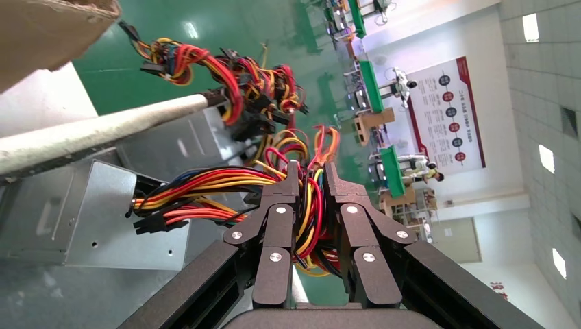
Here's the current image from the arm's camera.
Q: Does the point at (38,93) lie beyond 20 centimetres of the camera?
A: Yes
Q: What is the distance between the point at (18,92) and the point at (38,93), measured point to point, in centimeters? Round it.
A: About 3 centimetres.
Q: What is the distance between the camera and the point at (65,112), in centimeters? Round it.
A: The point at (65,112) sits about 51 centimetres away.
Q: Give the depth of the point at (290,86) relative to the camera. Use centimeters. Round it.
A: The point at (290,86) sits about 47 centimetres away.
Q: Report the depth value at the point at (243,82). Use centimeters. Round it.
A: It's 38 centimetres away.
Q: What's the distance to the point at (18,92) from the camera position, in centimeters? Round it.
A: Its depth is about 45 centimetres.
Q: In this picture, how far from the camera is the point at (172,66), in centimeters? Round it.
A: Approximately 33 centimetres.
